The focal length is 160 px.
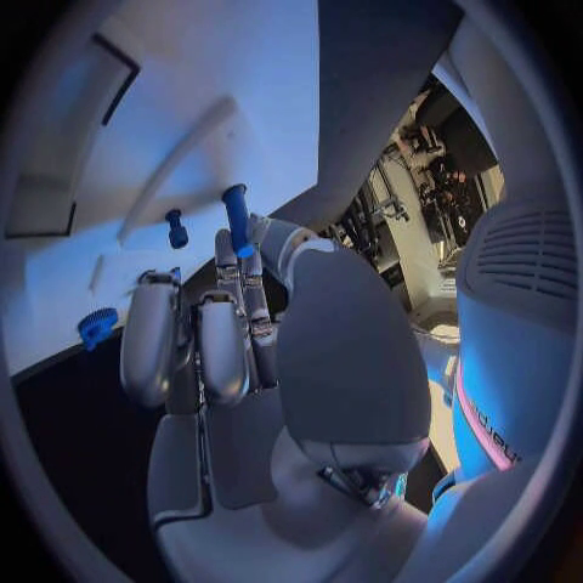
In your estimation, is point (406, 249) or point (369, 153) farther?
point (406, 249)

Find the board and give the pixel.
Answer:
[184, 86]

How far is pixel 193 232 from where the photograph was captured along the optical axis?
0.458ft

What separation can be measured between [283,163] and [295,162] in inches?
0.61

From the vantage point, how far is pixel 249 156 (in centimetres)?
9.8

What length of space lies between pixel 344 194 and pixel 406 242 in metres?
2.76

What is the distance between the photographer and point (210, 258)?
235mm

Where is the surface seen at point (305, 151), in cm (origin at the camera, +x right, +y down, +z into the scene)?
(1.7, -10.5, 13.1)

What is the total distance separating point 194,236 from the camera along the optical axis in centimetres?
14.7

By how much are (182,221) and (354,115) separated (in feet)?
0.55

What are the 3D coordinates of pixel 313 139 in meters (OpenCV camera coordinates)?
(0.024, -0.108, 0.119)

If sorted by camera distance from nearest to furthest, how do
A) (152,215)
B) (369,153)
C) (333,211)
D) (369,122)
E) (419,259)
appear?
1. (152,215)
2. (369,122)
3. (369,153)
4. (333,211)
5. (419,259)

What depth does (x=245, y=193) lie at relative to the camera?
0.14 meters

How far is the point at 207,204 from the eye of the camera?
115 mm

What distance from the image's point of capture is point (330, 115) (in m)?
0.10

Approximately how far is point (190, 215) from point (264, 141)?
7.3 cm

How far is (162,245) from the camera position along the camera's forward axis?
12.0 cm

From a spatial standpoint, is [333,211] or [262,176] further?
[333,211]

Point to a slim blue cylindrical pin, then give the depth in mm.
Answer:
(237,219), 116 mm
